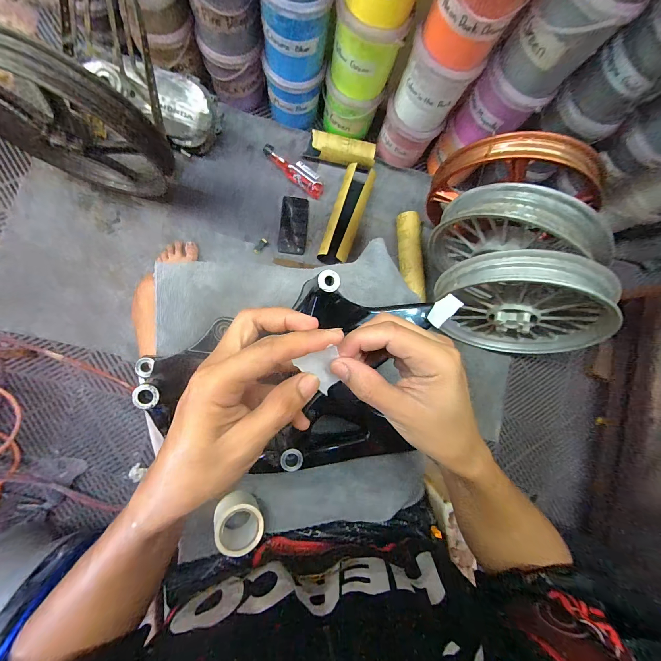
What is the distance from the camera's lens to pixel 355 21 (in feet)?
1.907

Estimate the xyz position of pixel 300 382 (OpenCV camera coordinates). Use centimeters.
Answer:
(-1.9, 3.3, 19.4)

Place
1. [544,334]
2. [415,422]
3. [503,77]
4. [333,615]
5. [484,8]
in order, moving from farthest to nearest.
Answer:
[544,334]
[503,77]
[484,8]
[333,615]
[415,422]

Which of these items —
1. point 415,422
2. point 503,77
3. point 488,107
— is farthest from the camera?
point 488,107

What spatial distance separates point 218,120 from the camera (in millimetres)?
794

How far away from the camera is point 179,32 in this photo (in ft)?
2.290

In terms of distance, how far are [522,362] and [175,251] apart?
42.25 inches

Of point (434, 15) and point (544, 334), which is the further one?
point (544, 334)

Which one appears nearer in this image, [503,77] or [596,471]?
[503,77]

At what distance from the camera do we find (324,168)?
88.9cm

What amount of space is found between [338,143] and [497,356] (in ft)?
2.516

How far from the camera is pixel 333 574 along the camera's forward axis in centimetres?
28.8

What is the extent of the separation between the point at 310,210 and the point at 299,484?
73.9cm

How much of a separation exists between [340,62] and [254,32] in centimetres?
20.2

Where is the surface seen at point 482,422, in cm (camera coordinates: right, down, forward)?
(46.5, 28.3, 92.0)

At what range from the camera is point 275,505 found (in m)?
0.377

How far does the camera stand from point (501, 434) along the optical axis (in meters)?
0.908

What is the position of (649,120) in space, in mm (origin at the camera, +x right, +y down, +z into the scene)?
(638, -420, 600)

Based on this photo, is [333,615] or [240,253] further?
[240,253]

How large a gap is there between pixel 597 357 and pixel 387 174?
0.817 m

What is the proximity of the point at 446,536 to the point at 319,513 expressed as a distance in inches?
7.50

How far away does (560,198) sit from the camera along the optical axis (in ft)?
1.889

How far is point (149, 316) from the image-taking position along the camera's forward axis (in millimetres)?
362
